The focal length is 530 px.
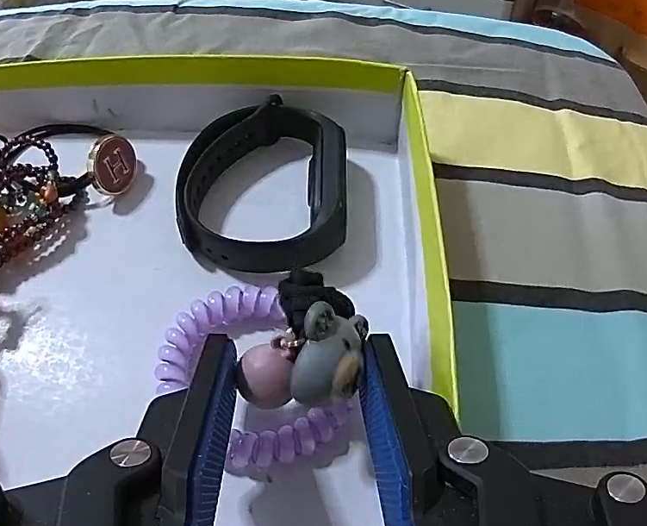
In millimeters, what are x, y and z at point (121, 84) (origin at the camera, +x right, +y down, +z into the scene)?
(-75, -66, 179)

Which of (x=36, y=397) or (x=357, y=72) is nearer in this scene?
(x=36, y=397)

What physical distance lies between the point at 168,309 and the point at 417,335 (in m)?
0.071

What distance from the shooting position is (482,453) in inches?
3.18

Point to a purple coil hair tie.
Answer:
[207, 322]

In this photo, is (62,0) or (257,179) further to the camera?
(62,0)

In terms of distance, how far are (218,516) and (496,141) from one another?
0.166 metres

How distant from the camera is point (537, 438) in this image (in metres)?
0.132

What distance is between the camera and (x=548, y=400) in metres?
0.138

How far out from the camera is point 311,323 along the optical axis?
0.377ft

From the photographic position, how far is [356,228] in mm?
170

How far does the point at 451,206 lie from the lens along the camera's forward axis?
0.588ft

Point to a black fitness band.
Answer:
[266,191]

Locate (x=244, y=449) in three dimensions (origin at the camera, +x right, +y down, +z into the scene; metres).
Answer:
(-0.019, 0.045, 0.122)

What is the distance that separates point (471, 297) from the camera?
0.519 feet

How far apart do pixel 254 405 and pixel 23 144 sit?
0.136 meters

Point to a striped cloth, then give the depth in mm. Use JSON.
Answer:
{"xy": [556, 243], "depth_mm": 171}

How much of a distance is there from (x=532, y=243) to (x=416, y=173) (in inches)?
2.03

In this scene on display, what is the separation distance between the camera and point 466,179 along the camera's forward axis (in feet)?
0.615

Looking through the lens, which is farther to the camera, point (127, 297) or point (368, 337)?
point (127, 297)
